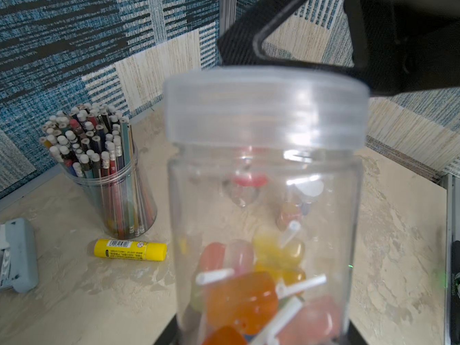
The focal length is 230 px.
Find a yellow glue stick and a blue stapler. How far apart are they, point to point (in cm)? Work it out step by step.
Yellow glue stick: pixel (130, 249), depth ≈ 33.6 cm
Blue stapler: pixel (8, 258), depth ≈ 30.0 cm
Difference across the image ≈ 13.8 cm
Depth difference = 33.6 - 30.0 = 3.6 cm
Straight-line distance = sqrt(difference across the image^2 + depth difference^2) = sqrt(13.8^2 + 3.6^2) = 14.3 cm
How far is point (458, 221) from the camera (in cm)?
52.1
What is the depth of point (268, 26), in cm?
7.7
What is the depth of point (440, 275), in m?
0.435
